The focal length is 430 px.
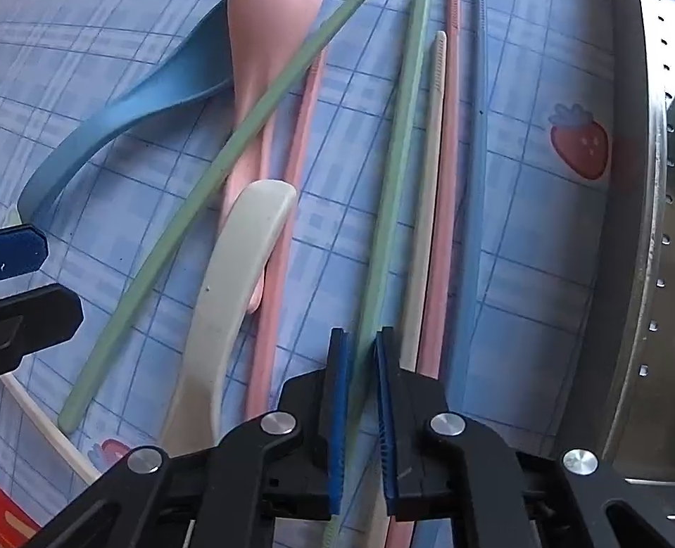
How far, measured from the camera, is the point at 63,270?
15.2 centimetres

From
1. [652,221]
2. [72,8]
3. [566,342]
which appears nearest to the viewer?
[652,221]

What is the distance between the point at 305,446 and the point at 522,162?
11.4 cm

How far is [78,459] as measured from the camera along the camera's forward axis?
125 millimetres

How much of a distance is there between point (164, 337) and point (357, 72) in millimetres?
119

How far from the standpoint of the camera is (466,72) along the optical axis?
141 millimetres

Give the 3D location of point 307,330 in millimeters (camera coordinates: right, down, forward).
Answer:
(-9, 18, 138)

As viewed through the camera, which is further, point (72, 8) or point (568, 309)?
point (72, 8)

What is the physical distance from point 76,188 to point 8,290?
59 mm

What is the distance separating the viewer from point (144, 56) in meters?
0.16

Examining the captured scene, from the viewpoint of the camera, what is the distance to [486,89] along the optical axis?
0.14 meters

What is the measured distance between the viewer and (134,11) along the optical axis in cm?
16.9

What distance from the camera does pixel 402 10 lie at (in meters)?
0.15

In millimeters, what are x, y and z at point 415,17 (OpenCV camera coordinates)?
(30, -99, 145)

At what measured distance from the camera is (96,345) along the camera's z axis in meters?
0.14

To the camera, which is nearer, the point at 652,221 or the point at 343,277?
the point at 652,221

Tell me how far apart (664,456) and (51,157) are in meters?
0.26
